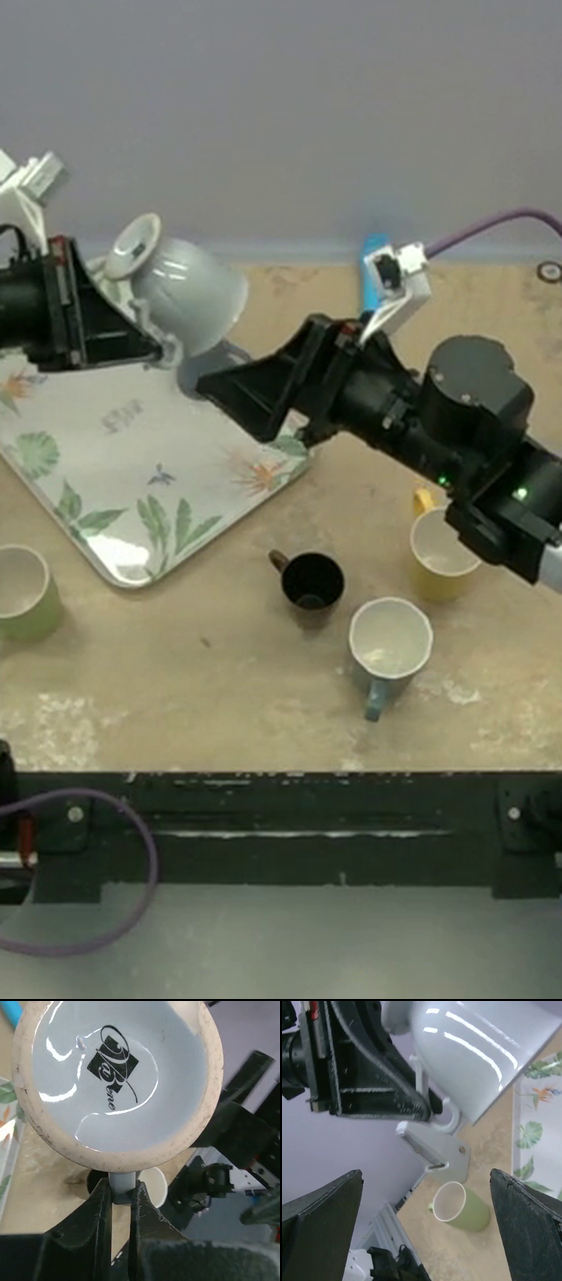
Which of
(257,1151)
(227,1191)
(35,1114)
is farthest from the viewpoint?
(227,1191)

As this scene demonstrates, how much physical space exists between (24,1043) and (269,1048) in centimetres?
78.0

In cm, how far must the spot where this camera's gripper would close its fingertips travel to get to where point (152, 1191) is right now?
38.9

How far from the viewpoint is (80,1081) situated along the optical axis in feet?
0.286

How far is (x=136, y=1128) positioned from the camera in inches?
3.41

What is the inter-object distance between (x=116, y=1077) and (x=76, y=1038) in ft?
0.062

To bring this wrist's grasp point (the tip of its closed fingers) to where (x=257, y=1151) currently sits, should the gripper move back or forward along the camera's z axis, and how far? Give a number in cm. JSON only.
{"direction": "forward", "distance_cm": 8.8}

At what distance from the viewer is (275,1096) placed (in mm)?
238

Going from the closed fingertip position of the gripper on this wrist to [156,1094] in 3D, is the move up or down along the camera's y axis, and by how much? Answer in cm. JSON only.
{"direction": "up", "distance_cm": 4.2}

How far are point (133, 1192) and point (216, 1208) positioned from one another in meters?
0.767

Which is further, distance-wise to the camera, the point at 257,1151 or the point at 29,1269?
the point at 257,1151

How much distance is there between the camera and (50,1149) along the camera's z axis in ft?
1.588

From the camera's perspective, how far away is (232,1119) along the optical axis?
0.247m

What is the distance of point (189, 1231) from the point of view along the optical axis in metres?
0.708

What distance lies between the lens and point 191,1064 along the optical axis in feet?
0.287

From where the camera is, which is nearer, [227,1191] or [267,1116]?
[267,1116]

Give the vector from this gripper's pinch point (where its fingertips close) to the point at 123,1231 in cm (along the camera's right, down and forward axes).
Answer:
(-2.8, 18.0, 42.1)

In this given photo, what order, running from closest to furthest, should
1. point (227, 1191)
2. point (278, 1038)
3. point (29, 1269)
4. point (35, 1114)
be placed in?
point (29, 1269) → point (35, 1114) → point (227, 1191) → point (278, 1038)

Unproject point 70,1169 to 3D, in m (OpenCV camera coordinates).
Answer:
(-0.141, 0.057, 0.505)

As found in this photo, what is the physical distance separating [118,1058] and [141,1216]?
0.187 ft

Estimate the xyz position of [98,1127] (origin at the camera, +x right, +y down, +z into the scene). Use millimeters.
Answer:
(-14, -5, 85)

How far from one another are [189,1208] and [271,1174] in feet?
1.702

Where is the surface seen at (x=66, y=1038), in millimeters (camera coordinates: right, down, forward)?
(-25, -35, 84)

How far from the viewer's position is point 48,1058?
8.3 centimetres

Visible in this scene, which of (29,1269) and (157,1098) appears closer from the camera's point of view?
(29,1269)

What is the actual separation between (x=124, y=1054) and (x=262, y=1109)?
198 millimetres

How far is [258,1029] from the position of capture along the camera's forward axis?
0.698 m
